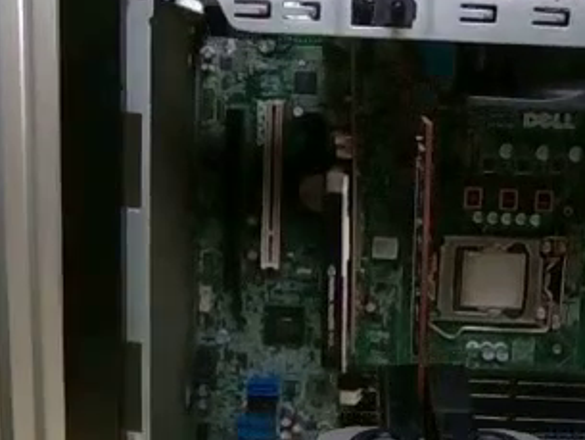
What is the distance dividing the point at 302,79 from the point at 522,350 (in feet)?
0.607

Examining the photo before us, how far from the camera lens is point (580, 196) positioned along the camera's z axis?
38.2 centimetres

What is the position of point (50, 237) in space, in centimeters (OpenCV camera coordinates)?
(-13.2, 0.9, 43.1)

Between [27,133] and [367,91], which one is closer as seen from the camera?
[367,91]

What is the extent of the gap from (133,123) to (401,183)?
0.594 ft

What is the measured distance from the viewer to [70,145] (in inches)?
9.68

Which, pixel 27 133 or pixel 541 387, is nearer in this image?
pixel 541 387

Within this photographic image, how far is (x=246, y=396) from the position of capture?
42.0cm

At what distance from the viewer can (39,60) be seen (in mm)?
415

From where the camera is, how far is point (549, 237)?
0.386 meters

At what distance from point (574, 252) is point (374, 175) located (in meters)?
0.112

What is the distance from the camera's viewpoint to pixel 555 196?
1.258 ft

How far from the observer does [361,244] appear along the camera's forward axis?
37.1 centimetres

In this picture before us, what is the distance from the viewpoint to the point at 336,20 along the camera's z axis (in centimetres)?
22.9

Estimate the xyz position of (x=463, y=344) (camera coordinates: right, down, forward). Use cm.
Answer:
(9.2, 6.7, 40.3)

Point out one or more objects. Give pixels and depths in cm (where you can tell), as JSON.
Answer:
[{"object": "ram", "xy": [422, 243]}, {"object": "processor", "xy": [486, 279], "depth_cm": 39.0}]

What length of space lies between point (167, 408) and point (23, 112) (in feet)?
0.582
